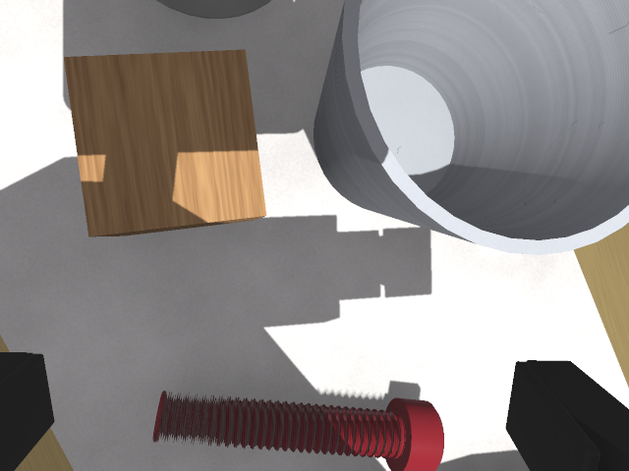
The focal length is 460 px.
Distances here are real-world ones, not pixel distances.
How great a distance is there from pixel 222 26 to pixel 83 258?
9.3 cm

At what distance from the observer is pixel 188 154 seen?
0.12 m

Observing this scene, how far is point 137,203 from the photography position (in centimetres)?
11.3

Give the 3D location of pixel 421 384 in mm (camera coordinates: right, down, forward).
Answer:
(41, 58, 177)

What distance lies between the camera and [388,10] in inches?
5.15

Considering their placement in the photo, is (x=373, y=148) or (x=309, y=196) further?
(x=309, y=196)

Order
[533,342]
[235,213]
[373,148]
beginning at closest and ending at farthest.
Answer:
[373,148] → [235,213] → [533,342]

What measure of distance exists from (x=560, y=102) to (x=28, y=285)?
0.568ft

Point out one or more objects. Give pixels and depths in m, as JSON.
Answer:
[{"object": "block", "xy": [165, 140], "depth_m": 0.115}, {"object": "bolt", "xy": [311, 428], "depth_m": 0.149}, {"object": "cup", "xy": [483, 118], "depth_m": 0.160}]

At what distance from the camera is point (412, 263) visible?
0.578ft

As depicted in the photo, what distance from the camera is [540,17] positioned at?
126mm

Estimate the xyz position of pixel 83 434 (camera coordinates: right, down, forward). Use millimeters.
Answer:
(-77, 66, 151)

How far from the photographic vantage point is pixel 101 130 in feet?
0.37

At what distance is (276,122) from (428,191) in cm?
6.2

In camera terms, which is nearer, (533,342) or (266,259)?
(266,259)

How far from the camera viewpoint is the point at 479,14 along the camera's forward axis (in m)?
0.14

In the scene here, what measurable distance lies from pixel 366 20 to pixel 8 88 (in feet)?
0.38

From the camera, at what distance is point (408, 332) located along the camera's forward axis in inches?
6.92
